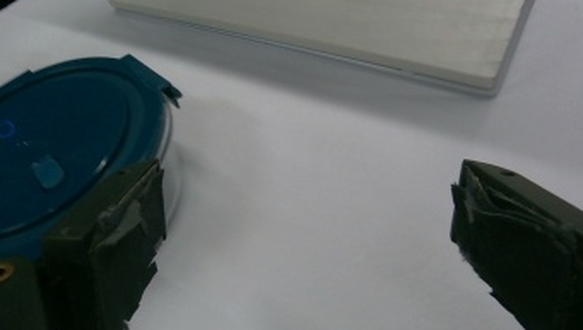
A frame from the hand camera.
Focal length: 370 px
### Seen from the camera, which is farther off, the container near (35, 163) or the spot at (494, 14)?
The spot at (494, 14)

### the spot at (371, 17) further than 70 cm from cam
No

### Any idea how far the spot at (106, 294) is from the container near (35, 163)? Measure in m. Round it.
0.15 m

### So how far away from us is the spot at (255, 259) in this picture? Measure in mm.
209 mm

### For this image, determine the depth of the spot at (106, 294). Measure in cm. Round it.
7 cm

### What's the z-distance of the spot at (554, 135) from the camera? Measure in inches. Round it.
9 in

